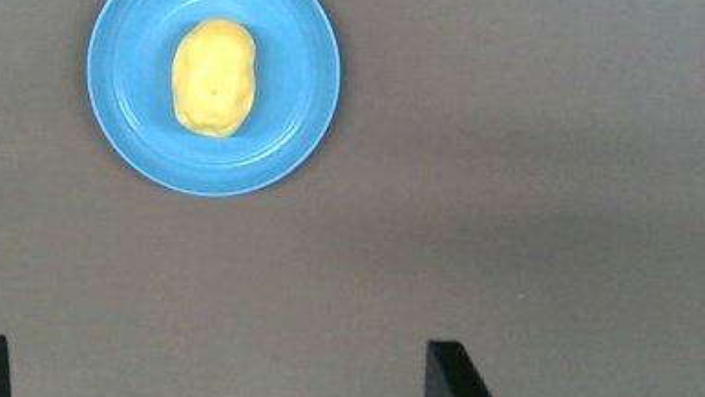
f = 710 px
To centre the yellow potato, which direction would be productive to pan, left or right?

left

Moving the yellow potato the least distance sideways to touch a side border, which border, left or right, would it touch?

left

